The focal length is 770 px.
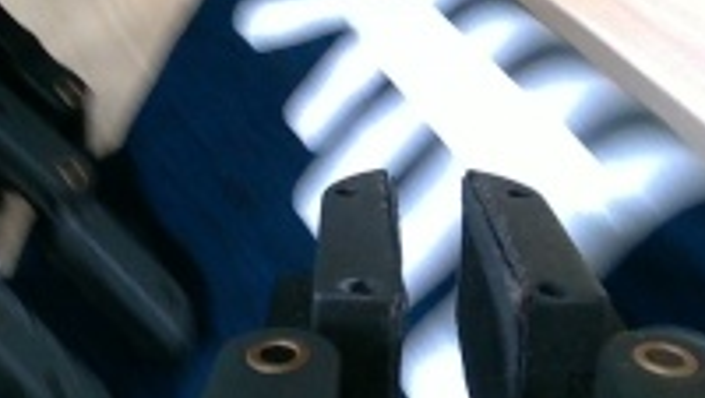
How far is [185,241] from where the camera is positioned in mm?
213

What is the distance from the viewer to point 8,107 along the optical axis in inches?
7.02

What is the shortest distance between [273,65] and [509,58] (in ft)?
0.237

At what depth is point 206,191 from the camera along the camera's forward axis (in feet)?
0.709

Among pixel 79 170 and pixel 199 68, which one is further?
pixel 199 68

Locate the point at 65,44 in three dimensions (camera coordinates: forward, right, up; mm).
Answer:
(300, -114, 61)

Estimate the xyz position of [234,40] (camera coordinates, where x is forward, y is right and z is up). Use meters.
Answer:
(0.234, -0.036, 0.049)

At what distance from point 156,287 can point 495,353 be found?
4.21 inches

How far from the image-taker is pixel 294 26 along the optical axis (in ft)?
0.729

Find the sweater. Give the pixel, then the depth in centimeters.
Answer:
[220, 160], 21.8 centimeters

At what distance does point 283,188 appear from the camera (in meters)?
0.203

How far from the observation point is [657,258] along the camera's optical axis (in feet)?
0.460

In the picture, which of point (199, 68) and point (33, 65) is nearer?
point (33, 65)

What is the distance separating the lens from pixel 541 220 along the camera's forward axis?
0.287 feet

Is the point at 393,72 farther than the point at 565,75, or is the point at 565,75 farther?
the point at 393,72

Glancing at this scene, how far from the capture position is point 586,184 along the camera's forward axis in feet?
0.521

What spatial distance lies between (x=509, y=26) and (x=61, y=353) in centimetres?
12.7
